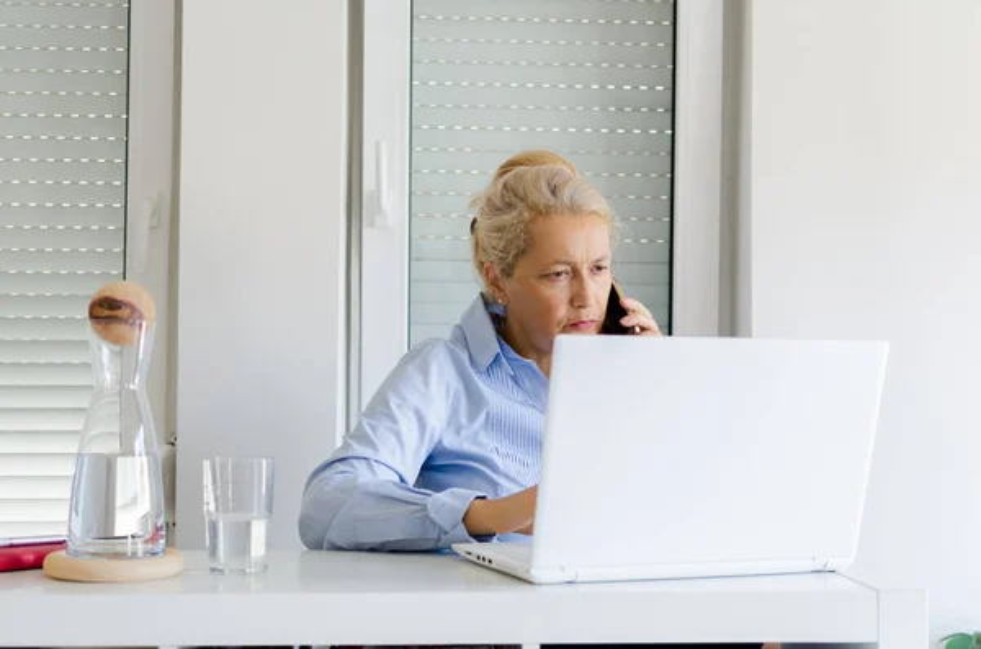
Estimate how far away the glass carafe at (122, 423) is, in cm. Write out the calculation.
Endpoints: (116, 321), (116, 557)
Physical size ≈ 25.3 cm
Apparent size = 557 − 321 = 236 px
Focal length ≈ 2560 px
Depth = focal length × physical size ÷ apparent size = 2560 × 25.3 ÷ 236 = 274.4 cm
